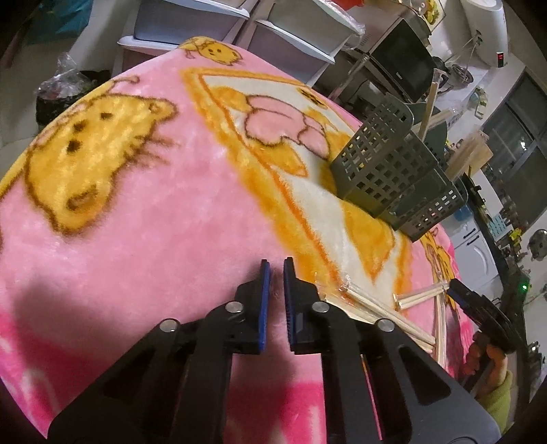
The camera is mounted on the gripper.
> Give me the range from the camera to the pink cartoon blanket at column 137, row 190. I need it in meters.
0.107
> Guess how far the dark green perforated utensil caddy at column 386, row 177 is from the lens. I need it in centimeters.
19.8
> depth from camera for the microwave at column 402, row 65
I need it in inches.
23.6
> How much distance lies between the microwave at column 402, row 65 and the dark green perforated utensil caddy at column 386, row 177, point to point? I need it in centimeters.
86.1
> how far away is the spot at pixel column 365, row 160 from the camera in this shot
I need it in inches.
7.8
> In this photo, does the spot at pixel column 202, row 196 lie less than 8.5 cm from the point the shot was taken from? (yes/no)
no
